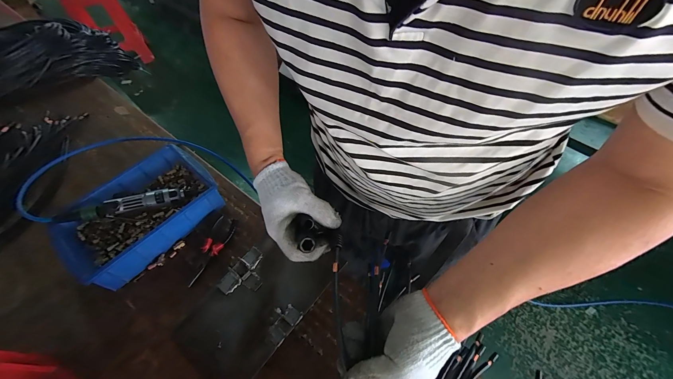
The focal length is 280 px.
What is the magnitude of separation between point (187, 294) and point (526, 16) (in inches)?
25.12

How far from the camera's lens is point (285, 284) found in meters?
0.56

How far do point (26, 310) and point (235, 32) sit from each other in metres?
0.66

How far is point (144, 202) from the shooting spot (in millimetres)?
618

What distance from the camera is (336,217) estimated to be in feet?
1.25

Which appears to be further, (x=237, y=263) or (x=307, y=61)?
(x=237, y=263)

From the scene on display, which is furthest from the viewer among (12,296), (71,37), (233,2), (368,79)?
(71,37)

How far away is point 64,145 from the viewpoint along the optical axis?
0.78 meters

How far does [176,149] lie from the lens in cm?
69.3

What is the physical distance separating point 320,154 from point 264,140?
95 mm

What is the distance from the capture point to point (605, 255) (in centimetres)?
25.6

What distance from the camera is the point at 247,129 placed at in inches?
15.54

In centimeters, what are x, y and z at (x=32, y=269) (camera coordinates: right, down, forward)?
(-61.6, 16.2, 57.6)

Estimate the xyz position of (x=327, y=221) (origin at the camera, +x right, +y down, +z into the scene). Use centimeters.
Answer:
(-1.1, 4.2, 37.2)

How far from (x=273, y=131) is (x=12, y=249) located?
670mm

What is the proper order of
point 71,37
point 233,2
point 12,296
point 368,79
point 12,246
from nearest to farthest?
1. point 368,79
2. point 233,2
3. point 12,296
4. point 12,246
5. point 71,37

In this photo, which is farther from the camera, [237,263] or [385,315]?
[237,263]

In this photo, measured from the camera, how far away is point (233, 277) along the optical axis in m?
0.56

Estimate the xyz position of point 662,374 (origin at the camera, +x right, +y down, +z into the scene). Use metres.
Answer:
(1.218, 0.690, 1.064)

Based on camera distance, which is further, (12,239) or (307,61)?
(12,239)

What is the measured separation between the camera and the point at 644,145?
0.26 meters

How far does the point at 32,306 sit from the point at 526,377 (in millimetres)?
1494

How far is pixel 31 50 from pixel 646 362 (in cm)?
241.9
